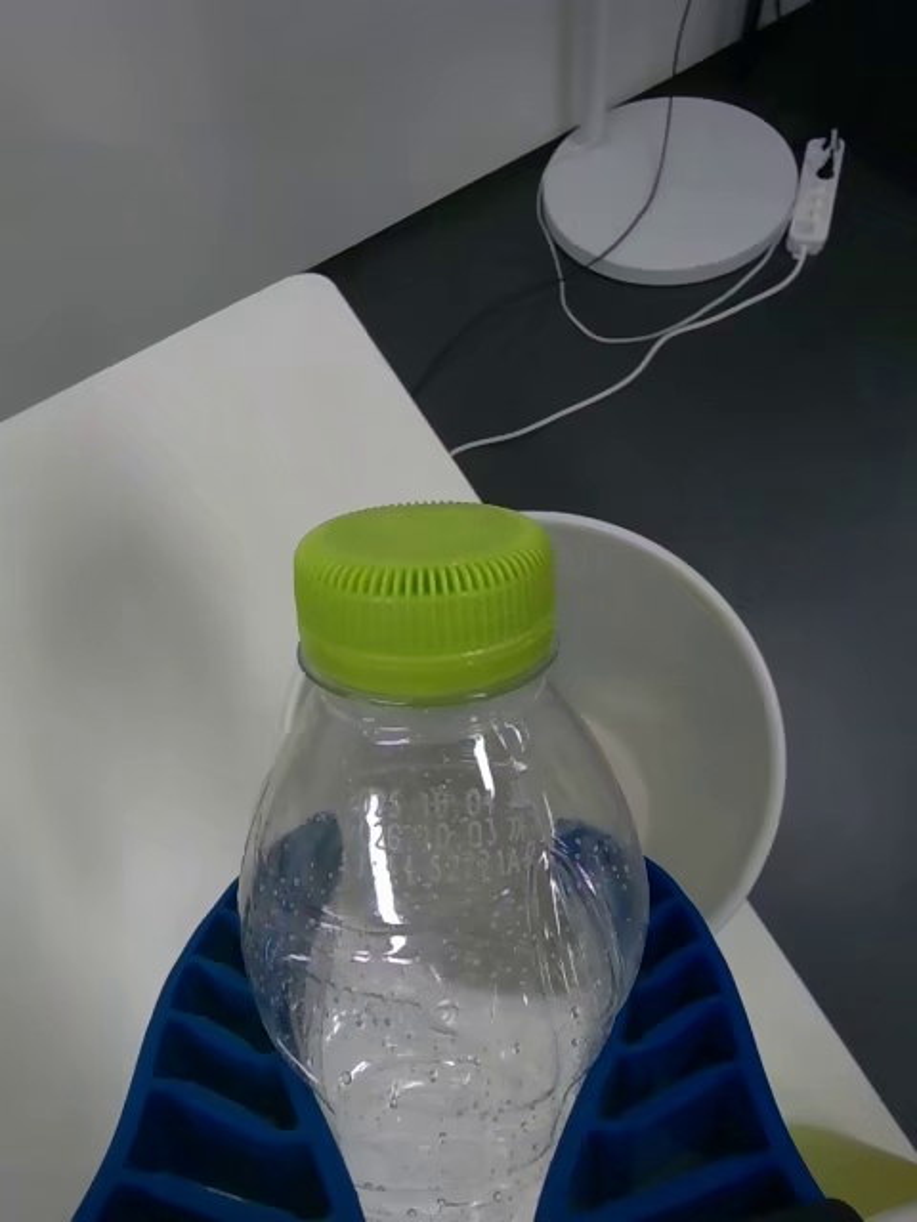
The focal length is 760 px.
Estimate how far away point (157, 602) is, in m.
0.625
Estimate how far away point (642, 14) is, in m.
1.683
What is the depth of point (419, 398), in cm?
160.3
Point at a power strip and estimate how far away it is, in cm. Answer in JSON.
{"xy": [820, 168], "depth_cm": 165.8}
